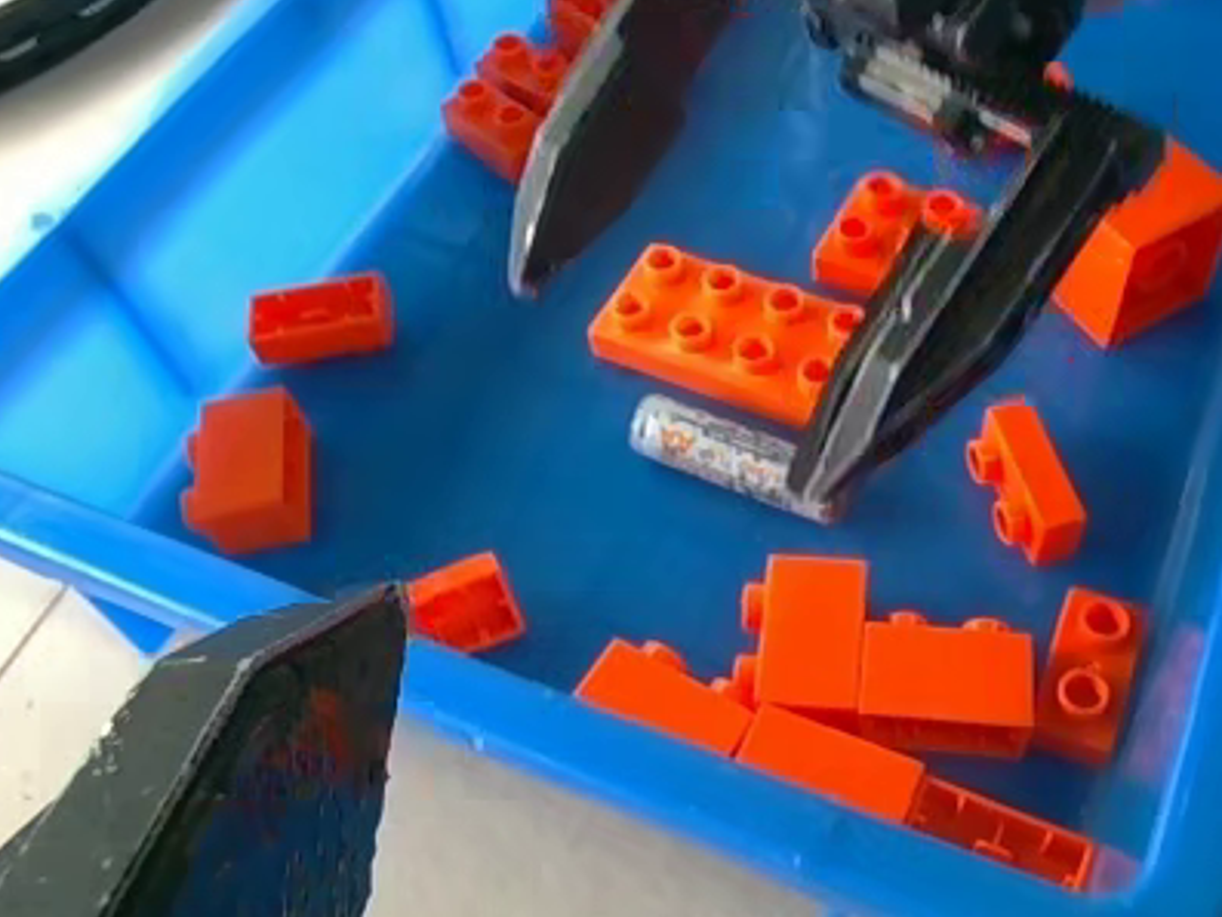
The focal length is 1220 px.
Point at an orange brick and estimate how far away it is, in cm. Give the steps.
Position in the image: (700, 324)
Opposite edges: (701, 391), (741, 275)
Apparent span = √((741 - 701)² + (391 - 275)²) = 123 px
Actual span ≈ 2.7 cm
Distance from the camera = focal length · actual span / apparent span = 1220 · 2.7 / 123 = 26.8 cm
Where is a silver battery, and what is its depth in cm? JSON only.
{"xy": [672, 432], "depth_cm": 23.9}
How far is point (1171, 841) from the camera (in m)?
0.15
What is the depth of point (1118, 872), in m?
0.16
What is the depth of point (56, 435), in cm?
22.9
